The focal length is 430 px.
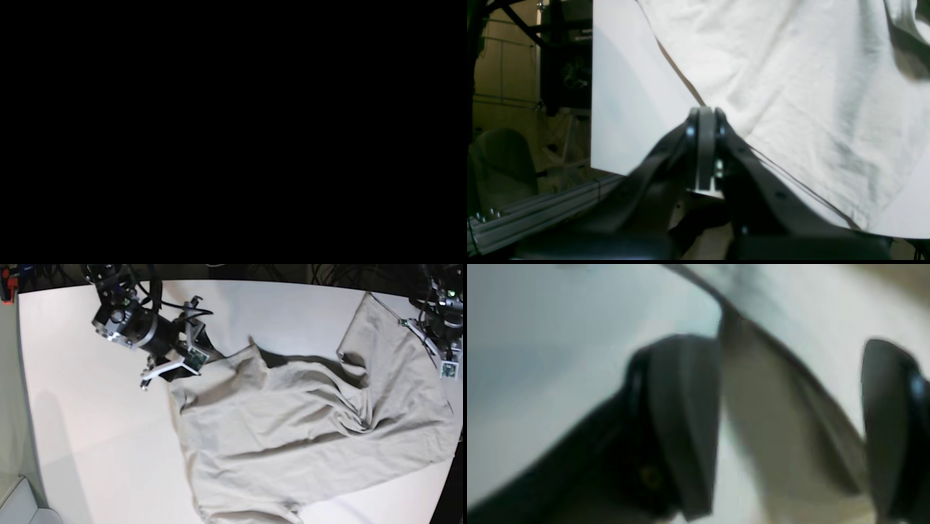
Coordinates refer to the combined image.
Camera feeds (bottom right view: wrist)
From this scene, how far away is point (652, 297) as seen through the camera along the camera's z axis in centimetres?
17.2

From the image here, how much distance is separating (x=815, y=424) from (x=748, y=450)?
29mm

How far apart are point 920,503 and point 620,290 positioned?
131 mm

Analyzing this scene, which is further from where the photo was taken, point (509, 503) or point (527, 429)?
point (527, 429)

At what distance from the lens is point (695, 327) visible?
0.558ft

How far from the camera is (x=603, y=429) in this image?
88mm

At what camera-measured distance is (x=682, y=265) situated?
0.17 metres

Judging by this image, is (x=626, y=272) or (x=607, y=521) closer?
(x=607, y=521)

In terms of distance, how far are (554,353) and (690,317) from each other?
0.05 metres

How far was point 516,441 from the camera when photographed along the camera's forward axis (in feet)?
0.54

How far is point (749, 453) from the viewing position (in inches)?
6.49

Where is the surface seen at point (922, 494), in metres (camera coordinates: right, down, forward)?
(0.045, 0.020, 0.080)

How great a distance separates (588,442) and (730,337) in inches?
3.81

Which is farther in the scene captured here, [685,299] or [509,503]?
[685,299]

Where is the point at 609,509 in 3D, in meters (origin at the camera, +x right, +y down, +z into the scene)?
(-0.015, 0.021, 0.083)

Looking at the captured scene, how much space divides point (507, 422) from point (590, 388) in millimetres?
29

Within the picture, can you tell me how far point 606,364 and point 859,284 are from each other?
0.343ft

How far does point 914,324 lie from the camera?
16.8cm

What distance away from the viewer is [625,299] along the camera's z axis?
0.562 ft

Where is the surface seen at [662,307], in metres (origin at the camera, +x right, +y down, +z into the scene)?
(-0.013, -0.033, 0.171)

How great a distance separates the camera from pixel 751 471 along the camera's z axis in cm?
16.4
